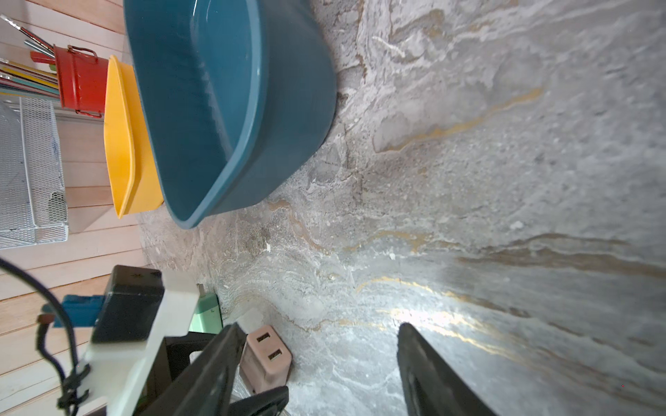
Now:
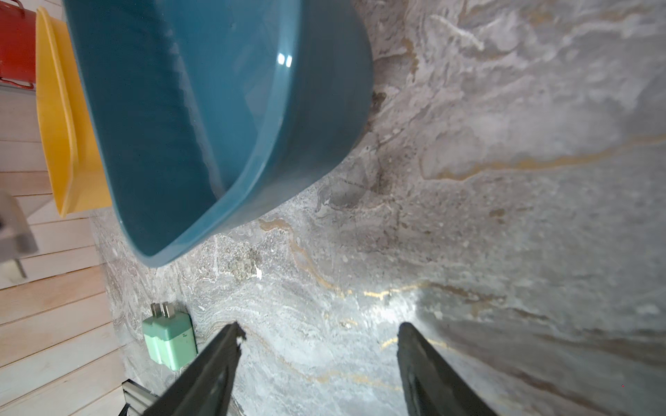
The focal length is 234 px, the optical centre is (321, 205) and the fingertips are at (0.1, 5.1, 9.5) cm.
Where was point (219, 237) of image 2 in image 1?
[239, 222]
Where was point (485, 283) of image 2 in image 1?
[419, 224]
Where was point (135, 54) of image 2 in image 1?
[178, 83]
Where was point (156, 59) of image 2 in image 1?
[192, 86]
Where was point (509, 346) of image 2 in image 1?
[439, 271]
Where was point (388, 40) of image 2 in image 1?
[347, 56]
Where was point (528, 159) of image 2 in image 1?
[437, 129]
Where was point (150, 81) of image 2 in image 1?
[188, 102]
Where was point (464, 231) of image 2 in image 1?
[404, 187]
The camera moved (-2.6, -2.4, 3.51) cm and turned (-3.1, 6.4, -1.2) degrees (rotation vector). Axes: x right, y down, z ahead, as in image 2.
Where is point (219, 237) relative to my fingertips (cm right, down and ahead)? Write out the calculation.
In image 1: (239, 222)
Lens distortion: small
Without the rotation = (239, 222) rotated by (3.1, -6.4, 1.2) degrees = (208, 208)
Shift in y = 208 − 237 = -29 px
Pixels from centre = 208 − 205 = 3 px
Depth = (focal length × move down − pixels from centre × move ahead) / shift = (234 × (-2.4) − 3 × 3.51) / (-29) = (-561.6 − 10.53) / (-29) = -572.13 / (-29) = 19.7 cm
Right of the camera ≈ -8.6 cm
Down from the camera ≈ 2.5 cm
From the fingertips = (right, down, depth) − fingertips = (-8.6, 2.5, 19.7) − (0.1, 5.1, 9.5) = (-8.7, -2.6, 10.2) cm
If I closed now, would that point be between the fingertips? no
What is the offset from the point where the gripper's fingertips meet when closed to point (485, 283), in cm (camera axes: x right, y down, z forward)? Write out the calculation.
In image 1: (419, 224)
Lens distortion: small
Without the rotation = (419, 224) rotated by (3.1, -6.4, 1.2) degrees = (389, 212)
Shift in x = 389 − 485 = -96 px
Pixels from centre = 389 − 321 = 68 px
Depth = (focal length × move right − pixels from centre × move ahead) / shift = (234 × (-2.6) − 68 × 3.51) / (-96) = (-608.4 − 238.68) / (-96) = -847.08 / (-96) = 8.8 cm
Right of the camera ≈ 6.2 cm
Down from the camera ≈ 2.7 cm
From the fingertips = (right, down, depth) − fingertips = (6.2, 2.7, 8.8) − (0.1, 5.1, 9.5) = (6.1, -2.4, -0.7) cm
If I closed now, would that point be between the fingertips? no
